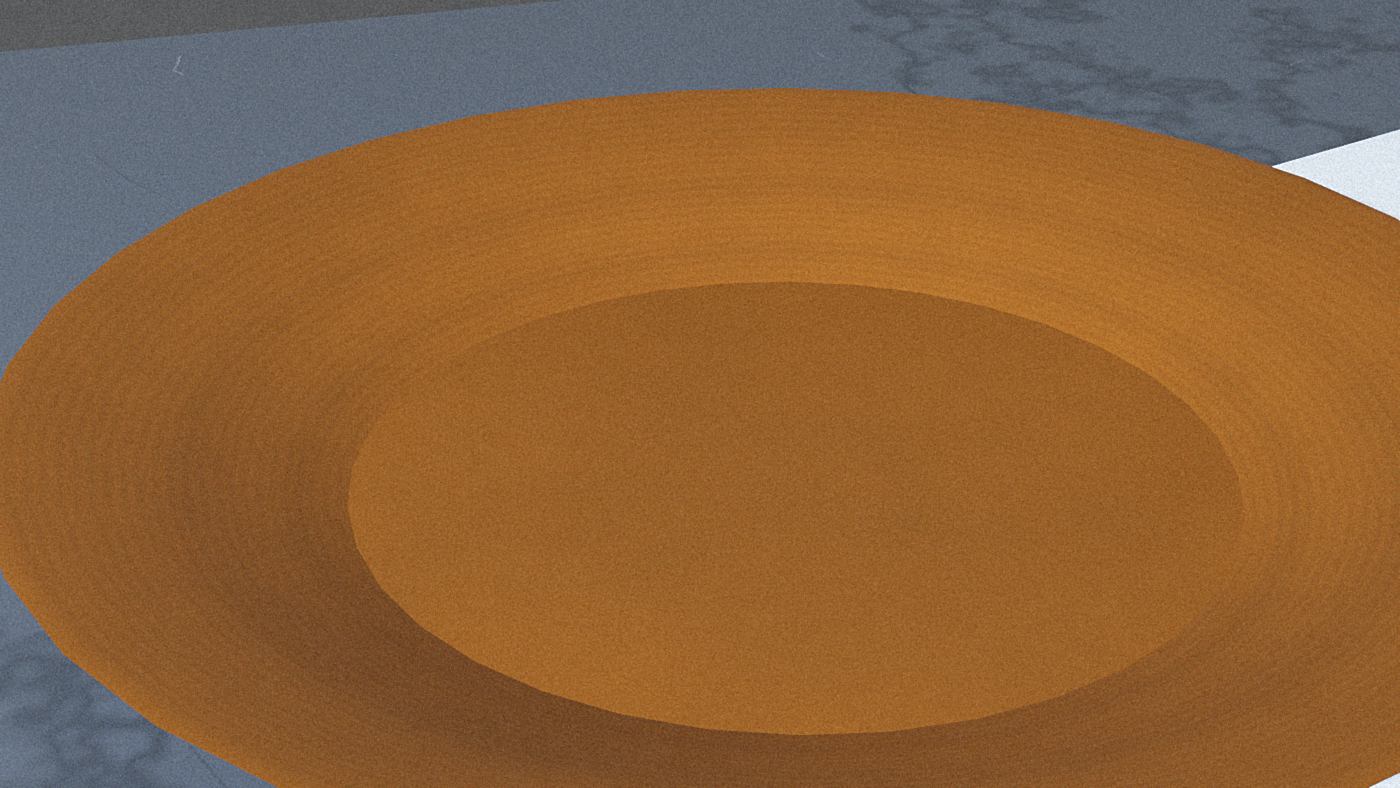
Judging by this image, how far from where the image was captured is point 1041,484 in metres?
0.320

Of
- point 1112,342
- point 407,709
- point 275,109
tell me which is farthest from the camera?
point 275,109

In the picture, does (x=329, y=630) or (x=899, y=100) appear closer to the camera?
(x=329, y=630)

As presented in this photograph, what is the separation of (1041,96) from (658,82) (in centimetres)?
7.2

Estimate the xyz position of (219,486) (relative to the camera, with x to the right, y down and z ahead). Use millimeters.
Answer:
(-61, 12, 307)

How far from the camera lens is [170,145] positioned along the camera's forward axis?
436mm

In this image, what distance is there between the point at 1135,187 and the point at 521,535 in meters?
0.125

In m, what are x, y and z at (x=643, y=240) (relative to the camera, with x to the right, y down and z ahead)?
(-0.009, -0.024, 0.379)

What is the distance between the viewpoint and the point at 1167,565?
30.2cm

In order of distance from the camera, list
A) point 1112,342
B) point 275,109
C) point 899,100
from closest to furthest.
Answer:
point 1112,342 → point 899,100 → point 275,109

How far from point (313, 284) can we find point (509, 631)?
0.086m

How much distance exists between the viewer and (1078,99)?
45.6cm

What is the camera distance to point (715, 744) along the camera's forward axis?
26.6 cm

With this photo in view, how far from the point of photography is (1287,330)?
34.5cm

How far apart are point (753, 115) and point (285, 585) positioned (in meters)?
0.143

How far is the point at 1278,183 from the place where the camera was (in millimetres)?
372

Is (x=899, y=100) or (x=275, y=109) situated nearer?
(x=899, y=100)

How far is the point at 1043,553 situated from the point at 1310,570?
0.107ft

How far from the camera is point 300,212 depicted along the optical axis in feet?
1.206

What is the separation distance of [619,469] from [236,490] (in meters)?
0.050

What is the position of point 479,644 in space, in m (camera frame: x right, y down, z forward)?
(-0.026, 0.030, 0.287)

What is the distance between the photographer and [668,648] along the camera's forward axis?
0.286 m

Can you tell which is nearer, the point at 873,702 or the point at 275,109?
the point at 873,702
